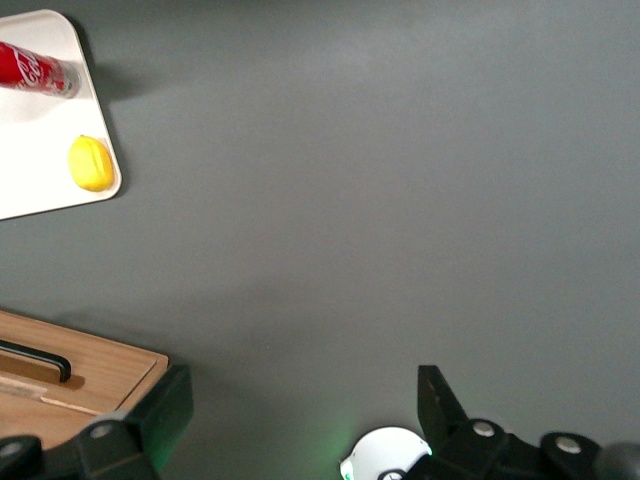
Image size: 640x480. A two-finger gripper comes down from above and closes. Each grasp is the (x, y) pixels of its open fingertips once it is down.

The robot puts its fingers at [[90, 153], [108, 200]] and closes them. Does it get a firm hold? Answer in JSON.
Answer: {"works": false, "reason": "finger_hits_object"}

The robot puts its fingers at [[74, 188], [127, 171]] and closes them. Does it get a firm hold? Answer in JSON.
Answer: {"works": true}

